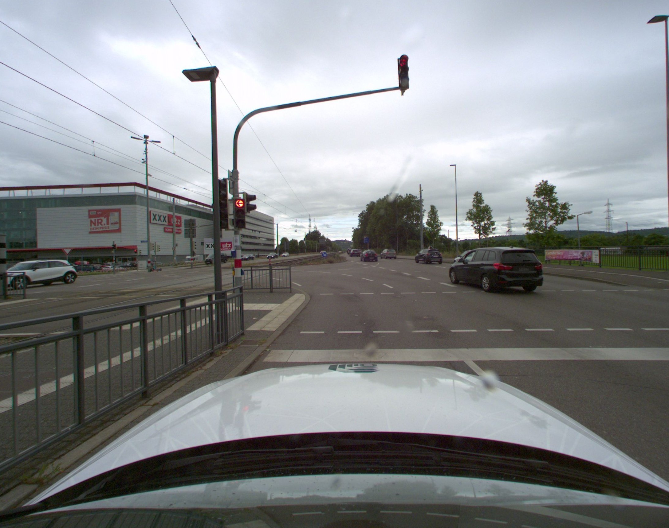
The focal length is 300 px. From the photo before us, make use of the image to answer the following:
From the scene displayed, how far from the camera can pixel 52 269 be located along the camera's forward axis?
776 inches

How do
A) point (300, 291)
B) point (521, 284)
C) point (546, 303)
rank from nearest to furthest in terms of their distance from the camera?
point (546, 303)
point (521, 284)
point (300, 291)

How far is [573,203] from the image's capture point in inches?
886

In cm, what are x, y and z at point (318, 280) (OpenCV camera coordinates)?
(-83, 83, 1603)

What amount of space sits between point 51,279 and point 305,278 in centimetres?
1626

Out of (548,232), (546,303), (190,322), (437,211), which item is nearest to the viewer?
(190,322)

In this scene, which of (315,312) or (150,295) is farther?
(150,295)

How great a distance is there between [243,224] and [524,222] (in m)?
25.7

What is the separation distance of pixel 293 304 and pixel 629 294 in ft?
35.4

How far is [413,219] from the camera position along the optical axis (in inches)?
2647

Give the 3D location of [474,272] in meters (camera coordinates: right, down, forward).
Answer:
(5.36, 0.30, 11.11)

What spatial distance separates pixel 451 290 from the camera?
35.8 feet

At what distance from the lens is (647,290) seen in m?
9.97

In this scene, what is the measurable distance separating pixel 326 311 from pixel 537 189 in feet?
80.1

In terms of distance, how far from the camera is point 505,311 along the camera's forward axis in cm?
711

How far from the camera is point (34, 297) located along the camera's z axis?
39.7ft

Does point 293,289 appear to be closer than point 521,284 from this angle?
No

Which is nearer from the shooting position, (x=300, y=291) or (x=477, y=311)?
(x=477, y=311)

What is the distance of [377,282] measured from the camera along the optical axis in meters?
14.3

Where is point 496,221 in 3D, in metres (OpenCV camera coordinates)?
(19.18, -4.93, 34.18)

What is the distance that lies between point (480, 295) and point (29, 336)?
37.3 ft

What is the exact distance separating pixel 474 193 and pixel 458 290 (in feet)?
92.7

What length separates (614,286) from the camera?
36.4ft
